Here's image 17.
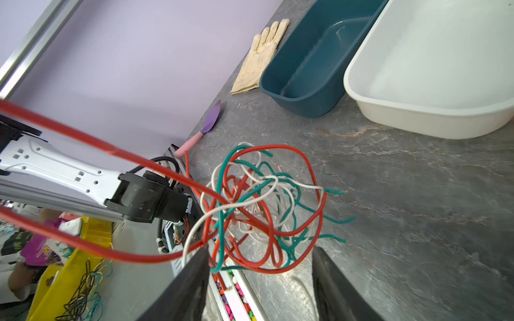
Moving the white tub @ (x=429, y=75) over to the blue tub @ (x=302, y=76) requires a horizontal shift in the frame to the left.
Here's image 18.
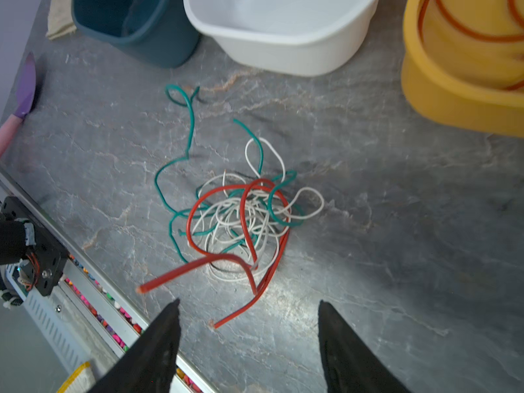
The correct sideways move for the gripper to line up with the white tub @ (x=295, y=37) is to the right.
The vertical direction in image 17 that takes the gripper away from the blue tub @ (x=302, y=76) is down.
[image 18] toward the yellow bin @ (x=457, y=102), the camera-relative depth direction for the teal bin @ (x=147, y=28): closer
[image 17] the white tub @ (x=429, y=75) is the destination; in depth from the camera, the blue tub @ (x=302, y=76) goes closer
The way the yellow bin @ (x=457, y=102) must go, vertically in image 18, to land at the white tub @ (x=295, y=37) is up.
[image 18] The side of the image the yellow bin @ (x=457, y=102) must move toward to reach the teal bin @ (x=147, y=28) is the left.
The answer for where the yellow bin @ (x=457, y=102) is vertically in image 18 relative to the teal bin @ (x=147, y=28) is down.
